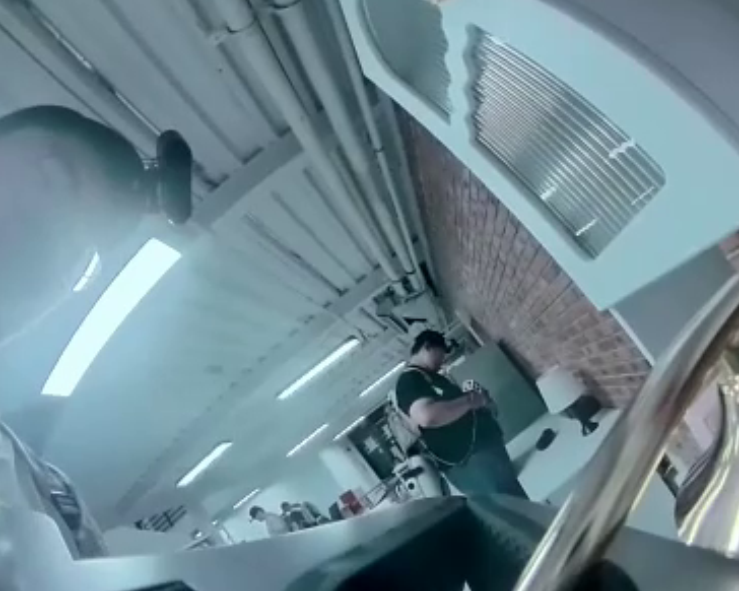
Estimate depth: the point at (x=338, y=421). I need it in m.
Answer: About 3.70 m.
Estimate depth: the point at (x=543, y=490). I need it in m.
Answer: About 0.99 m.
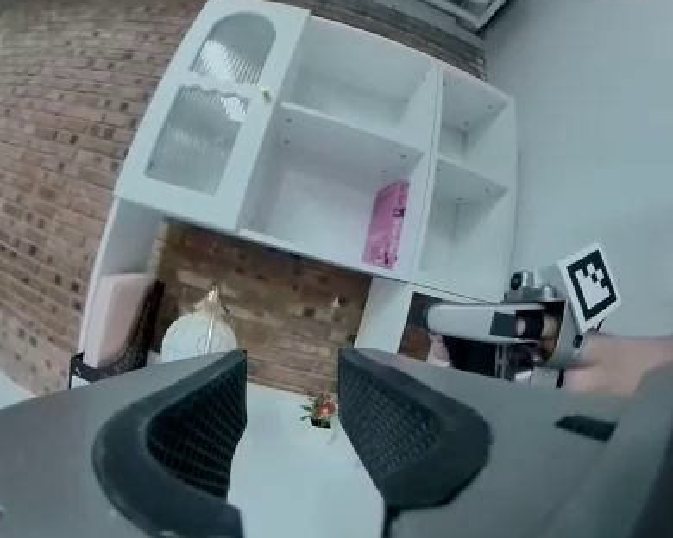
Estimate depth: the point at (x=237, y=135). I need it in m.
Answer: About 0.49 m.
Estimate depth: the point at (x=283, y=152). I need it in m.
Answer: About 0.75 m.
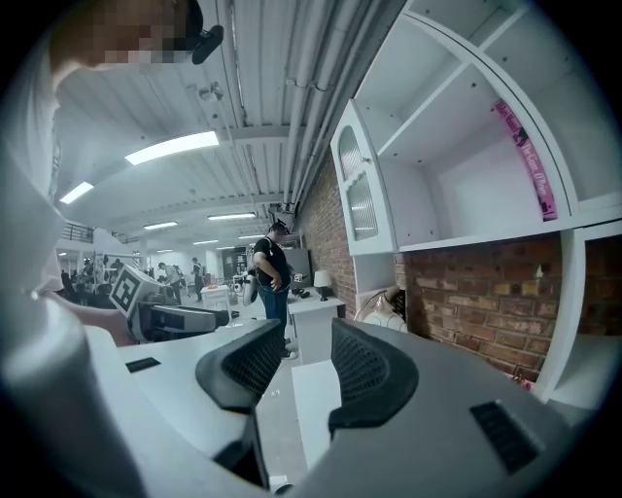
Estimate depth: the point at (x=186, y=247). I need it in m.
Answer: About 3.38 m.
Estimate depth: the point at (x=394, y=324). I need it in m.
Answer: About 0.32 m.
